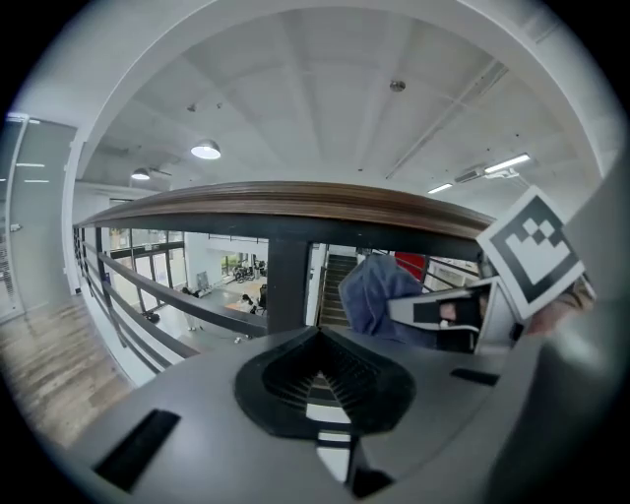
Depth to the surface at (x=374, y=155), please.
Answer:
Approximately 424 cm.
Depth estimate for the surface at (x=189, y=283), please.
Answer:
Approximately 607 cm.
Tell me the distance from the viewpoint to the surface at (x=318, y=134).
Answer:
Approximately 357 cm.
does the surface at (x=392, y=134) sit further than 200 cm away from the lens
Answer yes or no.
Answer:
Yes.
What's the range from the camera to the surface at (x=425, y=184)?
Answer:
Approximately 512 cm.
How far is the surface at (x=392, y=134) from the surface at (x=318, y=134)?
Answer:
Approximately 201 cm.
What's the camera depth reading for the surface at (x=314, y=132)?
Answer:
Approximately 347 cm.
